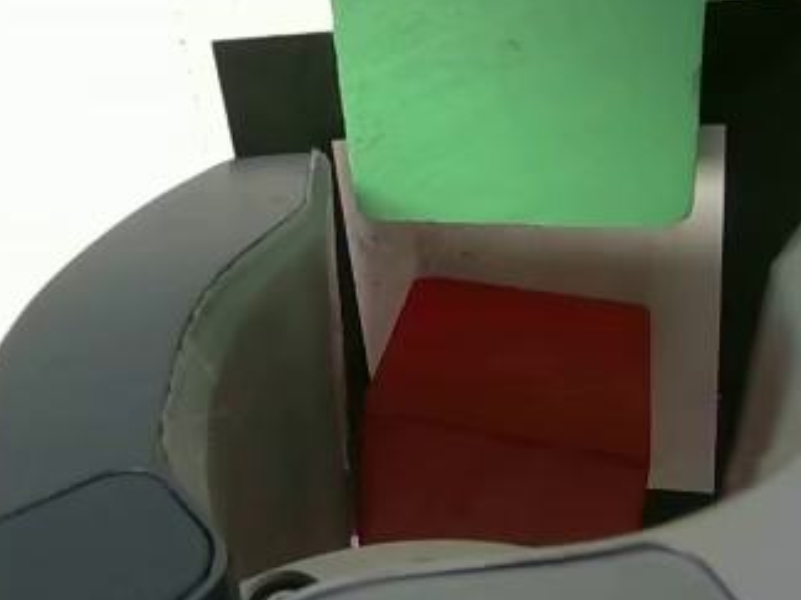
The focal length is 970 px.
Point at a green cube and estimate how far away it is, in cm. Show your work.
Location: (515, 6)
Endpoints: (337, 41), (700, 41)
Size in pixels = 700 - 337 = 363 px
Real size ≈ 4.0 cm
Depth = focal length · real size / size in pixels = 970 · 4.0 / 363 = 10.7 cm
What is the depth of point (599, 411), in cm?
13.4
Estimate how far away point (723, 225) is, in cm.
14.9
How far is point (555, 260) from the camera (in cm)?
16.0
